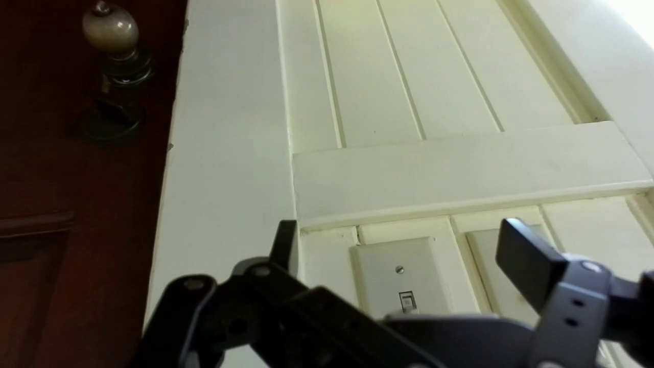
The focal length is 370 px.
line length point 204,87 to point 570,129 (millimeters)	359
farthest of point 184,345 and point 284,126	point 284,126
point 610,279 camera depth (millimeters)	110
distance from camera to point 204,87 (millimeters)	378
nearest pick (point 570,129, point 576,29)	point 570,129
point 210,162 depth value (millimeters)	328
